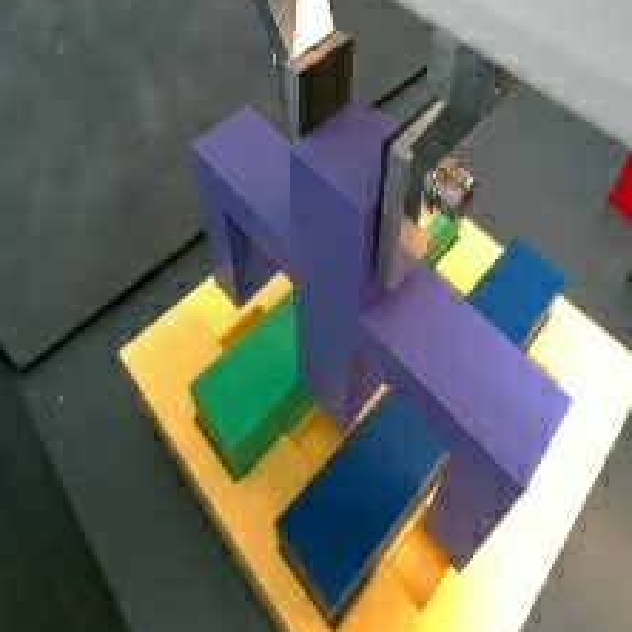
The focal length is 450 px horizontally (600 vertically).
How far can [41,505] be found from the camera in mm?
249

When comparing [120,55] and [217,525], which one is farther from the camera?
[120,55]

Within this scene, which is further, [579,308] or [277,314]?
[579,308]

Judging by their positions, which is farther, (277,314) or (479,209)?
(479,209)

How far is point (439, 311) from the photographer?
0.15m

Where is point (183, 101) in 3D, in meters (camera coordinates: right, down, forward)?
(-0.110, -0.135, 0.372)

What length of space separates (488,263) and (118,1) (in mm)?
317

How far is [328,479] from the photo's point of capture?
7.93 inches

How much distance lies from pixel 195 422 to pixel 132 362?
0.160 ft

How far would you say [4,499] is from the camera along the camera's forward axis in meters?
0.22

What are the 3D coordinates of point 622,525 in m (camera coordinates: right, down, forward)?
(0.192, 0.098, 0.273)

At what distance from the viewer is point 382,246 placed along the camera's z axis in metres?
0.13

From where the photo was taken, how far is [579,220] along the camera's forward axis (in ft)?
1.32

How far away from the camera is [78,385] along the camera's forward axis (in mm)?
321

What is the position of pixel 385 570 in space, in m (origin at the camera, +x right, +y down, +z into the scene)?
(0.034, 0.092, 0.213)

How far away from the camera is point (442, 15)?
74mm

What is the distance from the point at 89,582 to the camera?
0.24 m

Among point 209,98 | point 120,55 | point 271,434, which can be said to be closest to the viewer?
point 271,434

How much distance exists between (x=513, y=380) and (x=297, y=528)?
0.10 meters

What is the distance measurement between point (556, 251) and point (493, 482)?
0.31 m

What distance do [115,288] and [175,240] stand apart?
55mm

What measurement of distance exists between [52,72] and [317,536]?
0.31 m

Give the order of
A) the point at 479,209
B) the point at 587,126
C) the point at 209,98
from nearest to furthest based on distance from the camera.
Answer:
the point at 209,98, the point at 479,209, the point at 587,126
